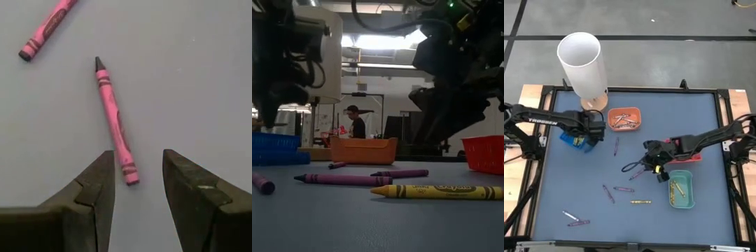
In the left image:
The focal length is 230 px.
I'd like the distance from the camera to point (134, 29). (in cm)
The camera is 17.6 centimetres from point (134, 29).
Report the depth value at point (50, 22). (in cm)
The depth is 16.2 centimetres.
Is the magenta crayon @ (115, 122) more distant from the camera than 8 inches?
No
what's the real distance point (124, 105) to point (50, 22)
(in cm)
They're about 8.0 centimetres apart.
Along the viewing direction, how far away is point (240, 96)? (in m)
Depth: 0.171 metres.
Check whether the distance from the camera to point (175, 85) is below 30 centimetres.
Yes
